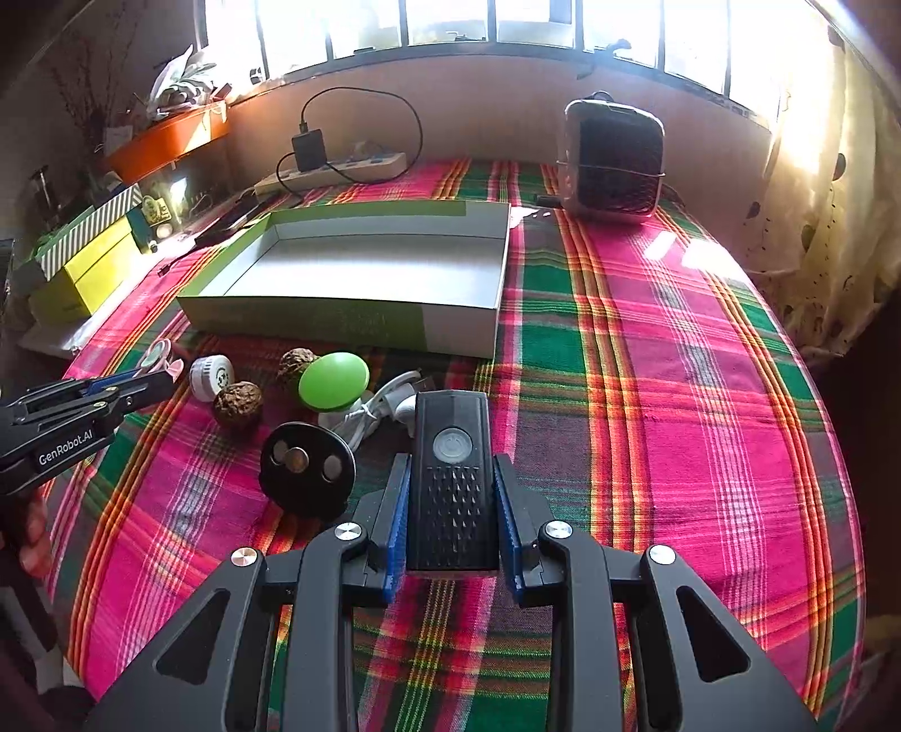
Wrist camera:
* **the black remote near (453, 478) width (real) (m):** 0.025
